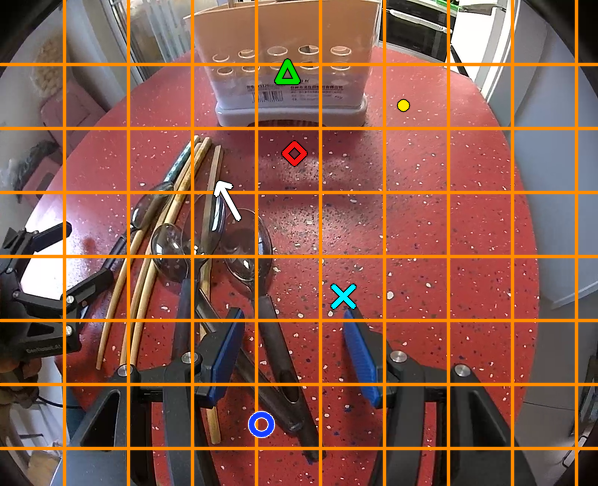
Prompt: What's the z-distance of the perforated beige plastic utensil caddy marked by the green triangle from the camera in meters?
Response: Roughly 0.139 m

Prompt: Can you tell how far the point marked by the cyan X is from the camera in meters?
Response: Roughly 0.133 m

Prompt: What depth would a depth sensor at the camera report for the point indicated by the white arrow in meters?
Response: Roughly 0.175 m

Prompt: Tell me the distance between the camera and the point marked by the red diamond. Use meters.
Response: Roughly 0.182 m

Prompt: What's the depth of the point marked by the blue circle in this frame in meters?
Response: Roughly 0.106 m

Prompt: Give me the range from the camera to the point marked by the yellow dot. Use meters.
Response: Roughly 0.210 m

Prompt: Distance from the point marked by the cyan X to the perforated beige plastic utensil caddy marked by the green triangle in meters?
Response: Roughly 0.174 m

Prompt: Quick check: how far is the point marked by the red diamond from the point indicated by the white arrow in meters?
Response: Roughly 0.067 m

